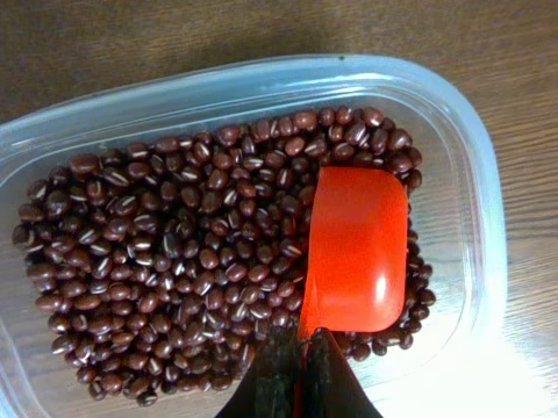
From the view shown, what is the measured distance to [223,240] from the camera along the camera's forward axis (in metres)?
0.13

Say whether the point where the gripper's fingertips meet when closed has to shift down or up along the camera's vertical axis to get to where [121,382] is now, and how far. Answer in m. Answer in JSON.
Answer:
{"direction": "down", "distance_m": 0.026}

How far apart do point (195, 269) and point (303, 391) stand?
0.232ft

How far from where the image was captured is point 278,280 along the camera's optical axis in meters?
0.13

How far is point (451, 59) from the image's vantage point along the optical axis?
0.17 m

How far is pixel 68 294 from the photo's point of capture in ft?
0.42

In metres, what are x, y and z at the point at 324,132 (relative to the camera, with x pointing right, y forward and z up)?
(0.016, 0.129, 0.026)

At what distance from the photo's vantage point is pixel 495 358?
8.04 inches

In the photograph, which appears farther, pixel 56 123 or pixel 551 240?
pixel 551 240

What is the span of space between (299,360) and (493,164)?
0.08 meters

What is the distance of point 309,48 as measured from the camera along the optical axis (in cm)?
16.8

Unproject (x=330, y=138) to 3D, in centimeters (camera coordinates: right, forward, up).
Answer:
(1.8, 12.8, 2.4)

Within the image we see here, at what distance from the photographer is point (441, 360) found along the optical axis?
0.20 meters

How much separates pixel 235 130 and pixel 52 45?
9.7cm

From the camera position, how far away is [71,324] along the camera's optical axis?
0.432 feet

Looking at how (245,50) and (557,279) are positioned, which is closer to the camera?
(245,50)

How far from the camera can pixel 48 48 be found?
0.16m

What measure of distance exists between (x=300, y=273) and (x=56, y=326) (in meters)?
0.08

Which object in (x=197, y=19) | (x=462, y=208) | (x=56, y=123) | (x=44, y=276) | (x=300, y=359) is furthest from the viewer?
(x=462, y=208)

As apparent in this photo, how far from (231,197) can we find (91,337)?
0.225 ft

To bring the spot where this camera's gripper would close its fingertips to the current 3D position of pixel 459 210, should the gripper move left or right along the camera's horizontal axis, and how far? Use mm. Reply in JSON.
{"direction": "right", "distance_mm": 86}

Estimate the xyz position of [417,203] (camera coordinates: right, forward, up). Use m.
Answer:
(0.070, 0.185, 0.003)

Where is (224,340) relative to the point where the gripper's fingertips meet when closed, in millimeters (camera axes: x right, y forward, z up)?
(-26, 40, -12)

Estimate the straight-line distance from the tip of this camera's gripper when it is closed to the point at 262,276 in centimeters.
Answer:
3.8

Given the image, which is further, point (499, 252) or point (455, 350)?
point (455, 350)

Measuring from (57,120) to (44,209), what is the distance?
3.9 centimetres

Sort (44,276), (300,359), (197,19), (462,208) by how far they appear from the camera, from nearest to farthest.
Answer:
(300,359)
(44,276)
(197,19)
(462,208)
